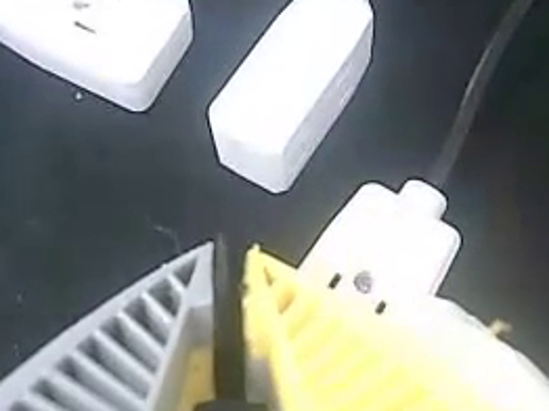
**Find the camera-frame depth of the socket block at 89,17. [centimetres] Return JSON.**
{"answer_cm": 24.3}

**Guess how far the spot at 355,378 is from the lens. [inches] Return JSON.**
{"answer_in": 3.7}

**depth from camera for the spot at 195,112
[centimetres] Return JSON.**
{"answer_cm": 25.3}

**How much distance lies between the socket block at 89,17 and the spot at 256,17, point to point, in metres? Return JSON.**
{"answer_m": 0.048}

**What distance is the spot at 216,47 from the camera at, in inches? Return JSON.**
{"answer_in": 10.3}

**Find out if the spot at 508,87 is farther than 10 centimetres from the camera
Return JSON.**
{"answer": true}

